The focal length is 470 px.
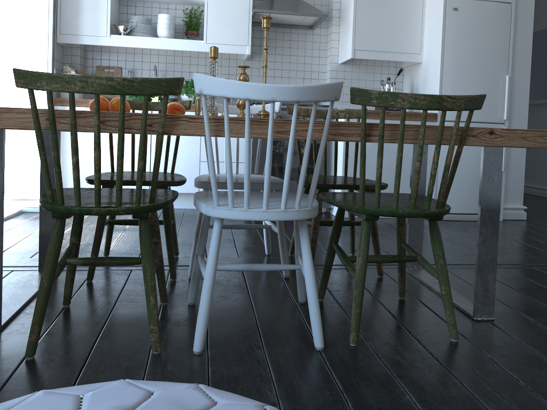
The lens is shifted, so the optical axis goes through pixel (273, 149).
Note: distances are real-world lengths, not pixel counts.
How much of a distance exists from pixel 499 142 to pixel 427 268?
1.67ft

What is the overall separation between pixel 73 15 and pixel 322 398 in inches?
141

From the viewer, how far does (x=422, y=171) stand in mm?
2338

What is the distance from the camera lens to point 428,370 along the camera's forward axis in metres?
1.37

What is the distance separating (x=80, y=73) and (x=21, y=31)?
33.7ft

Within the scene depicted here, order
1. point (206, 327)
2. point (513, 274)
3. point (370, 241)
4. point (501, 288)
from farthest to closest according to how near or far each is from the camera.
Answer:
point (370, 241), point (513, 274), point (501, 288), point (206, 327)

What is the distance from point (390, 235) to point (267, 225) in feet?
3.94

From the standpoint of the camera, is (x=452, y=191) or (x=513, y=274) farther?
(x=452, y=191)

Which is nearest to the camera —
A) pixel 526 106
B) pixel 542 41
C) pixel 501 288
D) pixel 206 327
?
pixel 206 327

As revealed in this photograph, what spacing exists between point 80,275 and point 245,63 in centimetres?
275

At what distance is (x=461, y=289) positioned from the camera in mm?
2122

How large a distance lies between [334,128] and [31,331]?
108 cm

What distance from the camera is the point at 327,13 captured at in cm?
451

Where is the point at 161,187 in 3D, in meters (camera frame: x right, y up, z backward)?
(-0.50, -0.17, -2.09)

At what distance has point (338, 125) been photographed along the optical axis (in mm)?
1499

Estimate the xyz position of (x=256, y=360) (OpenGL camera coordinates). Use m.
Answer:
(-0.05, -0.62, -1.39)

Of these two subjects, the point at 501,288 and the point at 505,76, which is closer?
the point at 501,288

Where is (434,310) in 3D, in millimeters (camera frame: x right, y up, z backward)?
(629, -633, -1844)

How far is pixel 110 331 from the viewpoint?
5.06ft

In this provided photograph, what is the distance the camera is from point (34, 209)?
3.56 meters

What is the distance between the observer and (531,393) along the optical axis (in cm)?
127

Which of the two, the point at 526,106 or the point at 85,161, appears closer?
the point at 85,161

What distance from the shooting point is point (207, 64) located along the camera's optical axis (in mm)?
4366
